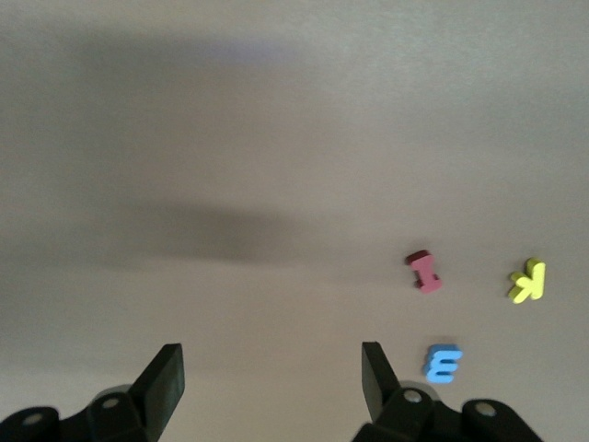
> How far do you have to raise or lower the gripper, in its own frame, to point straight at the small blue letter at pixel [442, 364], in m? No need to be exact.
down by 0.07
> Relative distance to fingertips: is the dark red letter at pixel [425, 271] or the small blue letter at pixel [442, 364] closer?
dark red letter
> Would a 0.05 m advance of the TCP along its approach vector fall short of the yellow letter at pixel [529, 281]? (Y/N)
Y
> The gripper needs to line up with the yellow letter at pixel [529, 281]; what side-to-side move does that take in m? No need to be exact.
right by 0.19
